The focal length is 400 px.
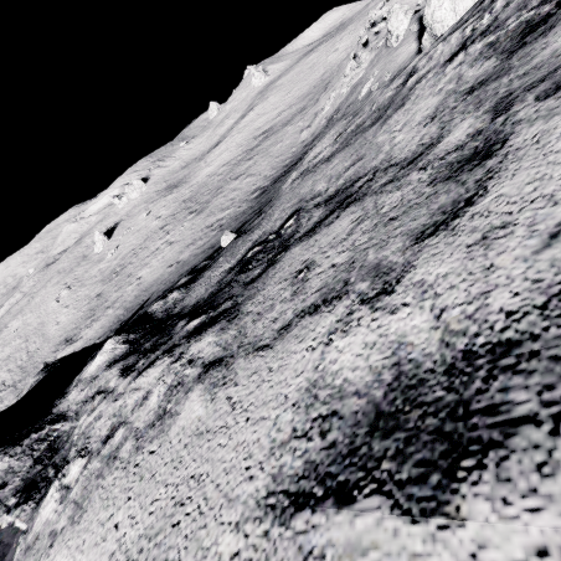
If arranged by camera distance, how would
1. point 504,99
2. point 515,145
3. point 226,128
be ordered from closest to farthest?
point 515,145, point 504,99, point 226,128

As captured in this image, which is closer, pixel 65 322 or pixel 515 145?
pixel 515 145

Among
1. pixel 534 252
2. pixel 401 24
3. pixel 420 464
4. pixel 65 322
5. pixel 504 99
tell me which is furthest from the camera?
pixel 65 322

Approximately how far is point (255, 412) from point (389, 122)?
3.77 metres

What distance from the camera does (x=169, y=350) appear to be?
382 cm

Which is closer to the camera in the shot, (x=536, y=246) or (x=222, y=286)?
(x=536, y=246)

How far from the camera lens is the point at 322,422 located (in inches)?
67.6

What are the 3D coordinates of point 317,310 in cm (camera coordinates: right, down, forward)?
(23, 19, 248)

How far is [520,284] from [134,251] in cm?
5171

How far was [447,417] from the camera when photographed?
51.0 inches

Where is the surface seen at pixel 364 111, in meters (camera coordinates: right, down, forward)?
(1.30, -2.61, 6.22)

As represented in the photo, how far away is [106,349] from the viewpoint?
5528mm

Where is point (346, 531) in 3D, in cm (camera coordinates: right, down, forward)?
(21, 80, 123)

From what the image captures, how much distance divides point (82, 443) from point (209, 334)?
1.52m

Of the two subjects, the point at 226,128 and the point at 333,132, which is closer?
the point at 333,132

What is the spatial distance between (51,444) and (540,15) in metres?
6.29

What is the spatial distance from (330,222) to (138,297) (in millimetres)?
32396

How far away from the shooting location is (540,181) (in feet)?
5.93

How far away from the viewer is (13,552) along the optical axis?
3170 mm

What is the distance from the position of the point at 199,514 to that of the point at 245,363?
99 centimetres

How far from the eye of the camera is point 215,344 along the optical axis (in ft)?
10.6

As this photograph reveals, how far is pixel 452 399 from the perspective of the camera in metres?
1.34

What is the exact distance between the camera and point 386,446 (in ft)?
4.53
